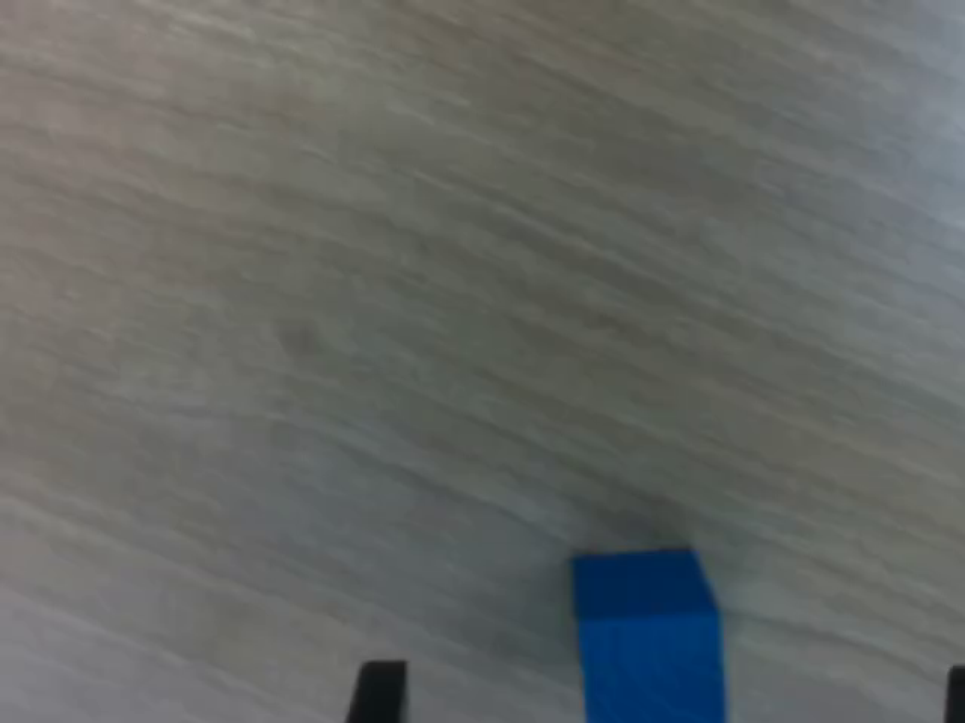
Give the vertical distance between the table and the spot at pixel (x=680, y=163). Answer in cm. Around 0.0 centimeters
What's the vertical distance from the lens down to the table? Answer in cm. Around 17.4 centimeters
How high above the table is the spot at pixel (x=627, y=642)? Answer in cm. Around 2.7 centimeters
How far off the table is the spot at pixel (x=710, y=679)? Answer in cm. Around 2.7 centimeters
